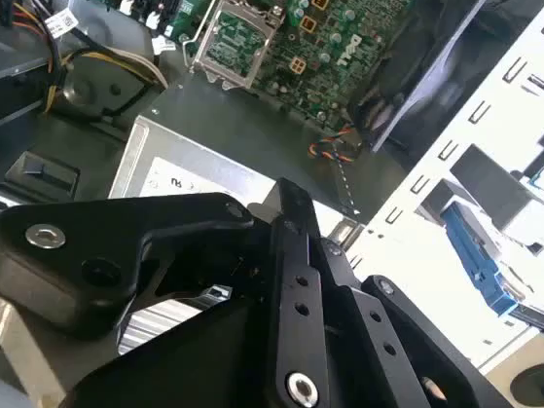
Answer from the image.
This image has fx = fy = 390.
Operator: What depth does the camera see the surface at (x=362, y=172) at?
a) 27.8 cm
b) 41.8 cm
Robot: a
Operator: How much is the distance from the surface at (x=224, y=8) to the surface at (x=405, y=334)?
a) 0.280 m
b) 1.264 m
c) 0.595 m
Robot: a
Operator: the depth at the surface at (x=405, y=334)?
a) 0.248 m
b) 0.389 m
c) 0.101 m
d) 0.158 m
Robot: c
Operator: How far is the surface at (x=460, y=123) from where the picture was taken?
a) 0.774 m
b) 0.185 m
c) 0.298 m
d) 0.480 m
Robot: b
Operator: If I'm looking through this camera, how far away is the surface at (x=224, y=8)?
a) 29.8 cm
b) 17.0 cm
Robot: a
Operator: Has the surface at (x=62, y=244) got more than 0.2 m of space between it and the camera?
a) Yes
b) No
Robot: b
